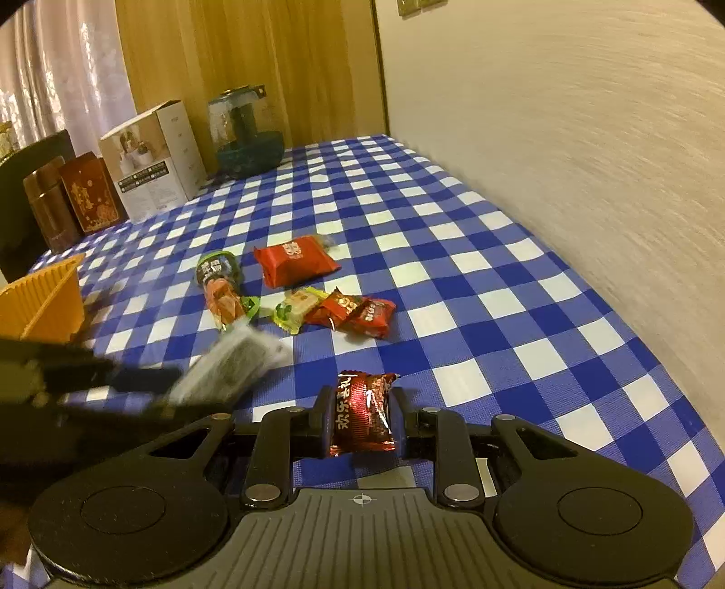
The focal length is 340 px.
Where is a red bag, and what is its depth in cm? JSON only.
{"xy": [298, 260], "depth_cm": 27.5}
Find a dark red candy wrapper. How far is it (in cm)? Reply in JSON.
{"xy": [361, 426], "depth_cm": 13.3}
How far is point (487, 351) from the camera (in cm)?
20.4
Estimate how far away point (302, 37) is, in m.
0.49
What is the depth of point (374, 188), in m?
0.43
